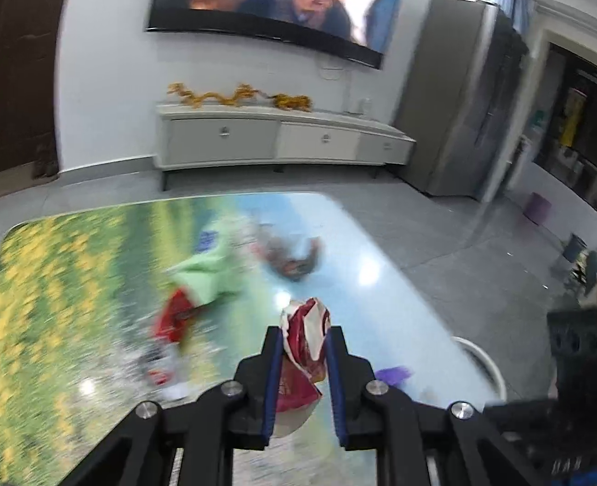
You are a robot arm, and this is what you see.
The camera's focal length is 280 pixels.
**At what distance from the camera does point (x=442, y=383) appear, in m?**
0.240m.

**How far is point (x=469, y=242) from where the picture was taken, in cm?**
161.5cm.

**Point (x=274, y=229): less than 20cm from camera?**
No.

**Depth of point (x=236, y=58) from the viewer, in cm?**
131.9cm.

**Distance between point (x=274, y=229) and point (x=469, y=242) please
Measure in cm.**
167.9cm.

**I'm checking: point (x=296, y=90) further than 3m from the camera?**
No.

